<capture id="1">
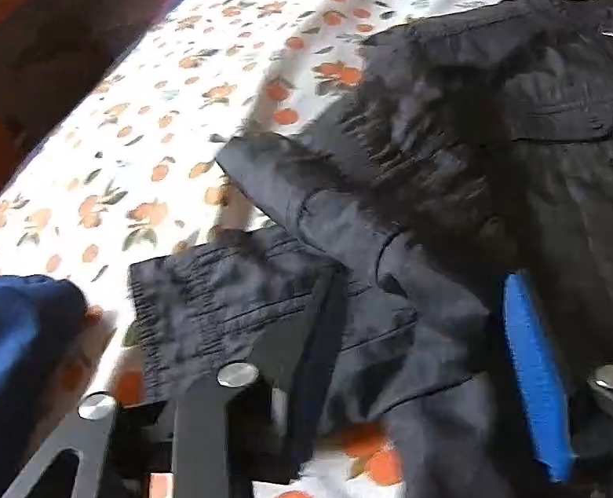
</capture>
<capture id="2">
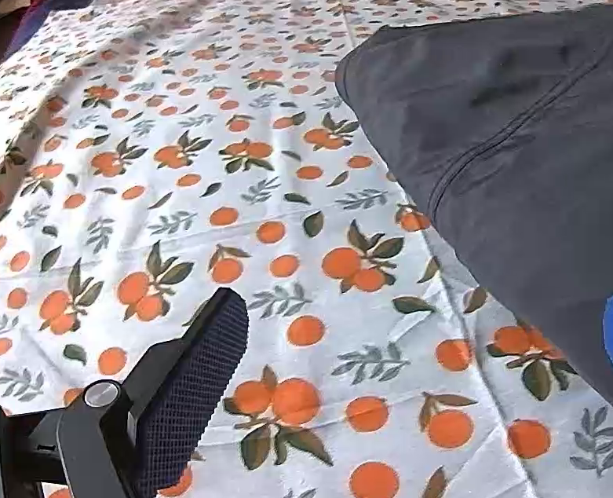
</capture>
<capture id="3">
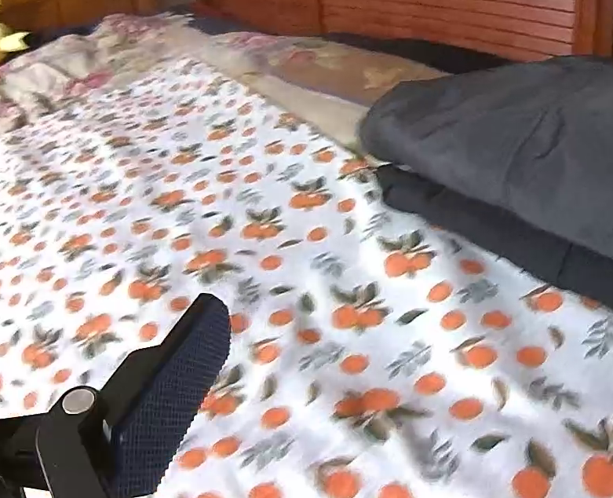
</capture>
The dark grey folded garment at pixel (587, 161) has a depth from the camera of 25.9 cm.
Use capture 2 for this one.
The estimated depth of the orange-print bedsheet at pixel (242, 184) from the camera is 37.4 cm.
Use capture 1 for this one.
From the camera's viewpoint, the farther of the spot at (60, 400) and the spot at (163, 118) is the spot at (163, 118).
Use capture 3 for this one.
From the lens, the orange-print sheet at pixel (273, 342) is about 39.1 cm away.
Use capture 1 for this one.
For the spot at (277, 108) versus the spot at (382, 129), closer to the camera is the spot at (382, 129).
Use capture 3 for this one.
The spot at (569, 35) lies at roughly 58.8 cm from the camera.
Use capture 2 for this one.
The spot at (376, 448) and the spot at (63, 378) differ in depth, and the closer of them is the spot at (376, 448).
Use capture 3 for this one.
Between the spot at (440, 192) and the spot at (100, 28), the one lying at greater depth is the spot at (100, 28).
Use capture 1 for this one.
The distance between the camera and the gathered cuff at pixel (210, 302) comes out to 27.7 cm.
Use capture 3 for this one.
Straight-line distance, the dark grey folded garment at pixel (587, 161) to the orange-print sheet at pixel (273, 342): 27.3 cm.
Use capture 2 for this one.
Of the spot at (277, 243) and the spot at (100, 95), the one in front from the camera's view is the spot at (277, 243).
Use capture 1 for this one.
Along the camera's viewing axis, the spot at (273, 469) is 7.4 cm out.
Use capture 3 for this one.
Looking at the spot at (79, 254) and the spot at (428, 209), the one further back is the spot at (79, 254).
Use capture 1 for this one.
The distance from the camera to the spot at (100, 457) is 7.1 cm.
